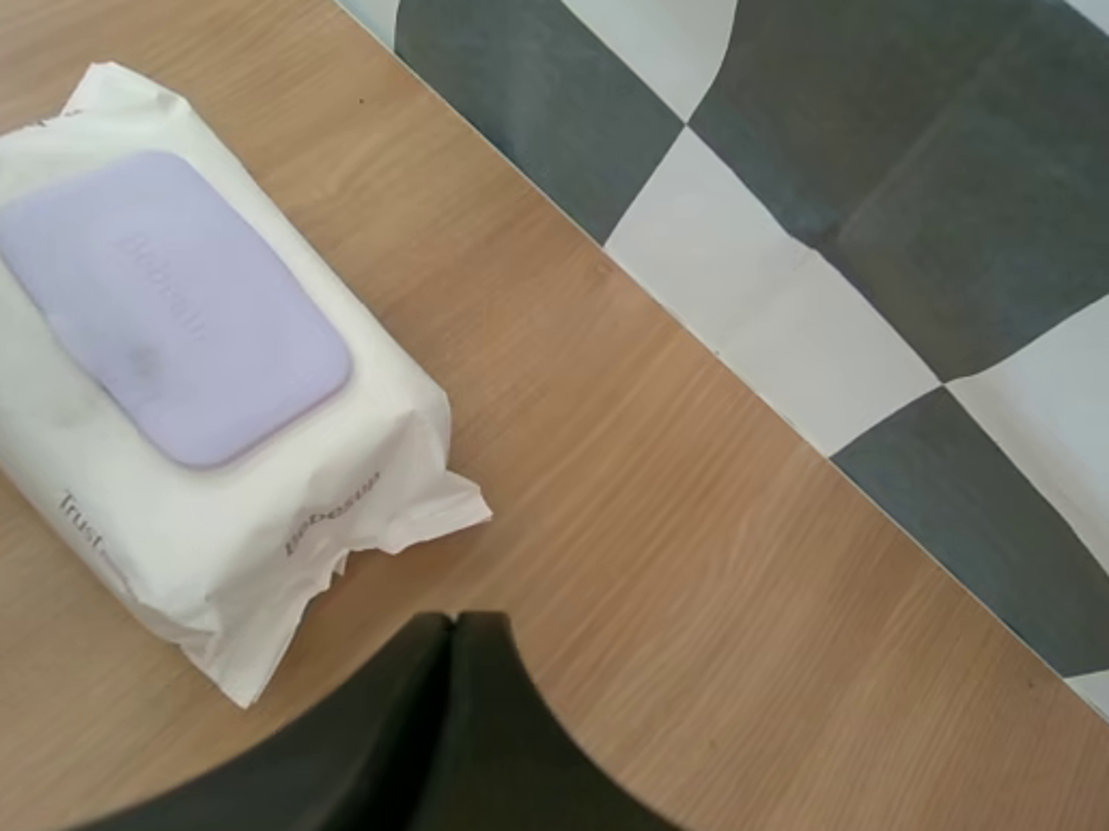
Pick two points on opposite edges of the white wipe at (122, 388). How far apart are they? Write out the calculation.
Physical size ≈ 12.1 cm
Edge pixels: (15, 483), (296, 235)
Size in pixels = √((296 - 15)² + (483 - 235)²) = 375 px
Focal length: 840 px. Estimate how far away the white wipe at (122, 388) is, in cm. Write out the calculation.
Depth = focal length · physical size / size in pixels = 840 · 12.1 / 375 = 27.1 cm
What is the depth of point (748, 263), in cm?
37.9
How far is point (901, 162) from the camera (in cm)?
28.0
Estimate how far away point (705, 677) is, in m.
0.35
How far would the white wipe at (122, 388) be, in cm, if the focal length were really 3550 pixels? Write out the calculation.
Depth = focal length · physical size / size in pixels = 3550 · 12.1 / 375 = 114.5 cm
